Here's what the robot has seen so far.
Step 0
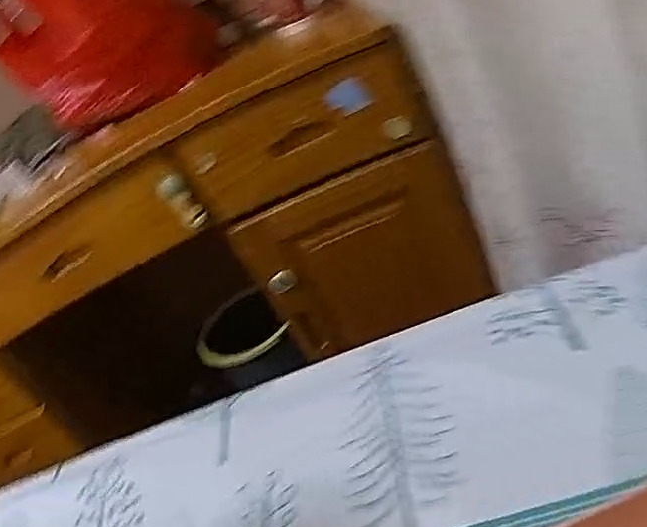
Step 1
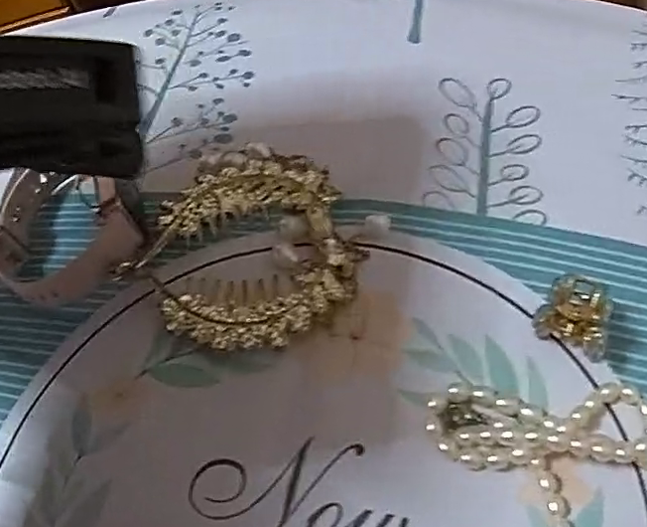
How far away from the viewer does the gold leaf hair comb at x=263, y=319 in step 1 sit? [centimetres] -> The depth is 17 centimeters.
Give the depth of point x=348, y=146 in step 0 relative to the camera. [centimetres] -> The camera is 88 centimeters from point x=348, y=146 in step 0.
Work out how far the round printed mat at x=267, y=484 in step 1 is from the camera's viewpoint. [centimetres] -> Close to 15 centimeters.
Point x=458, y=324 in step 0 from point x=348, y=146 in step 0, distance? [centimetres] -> 54 centimeters
